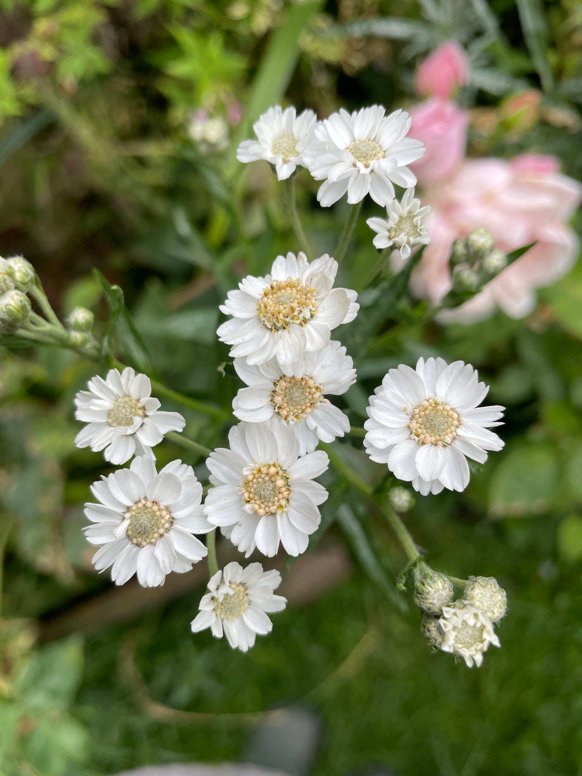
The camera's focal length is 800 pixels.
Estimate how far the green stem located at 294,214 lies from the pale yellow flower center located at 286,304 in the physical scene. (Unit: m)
roughly 0.021m
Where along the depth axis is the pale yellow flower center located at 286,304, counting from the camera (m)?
roughly 0.092m
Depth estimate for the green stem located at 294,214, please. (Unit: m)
roughly 0.107m
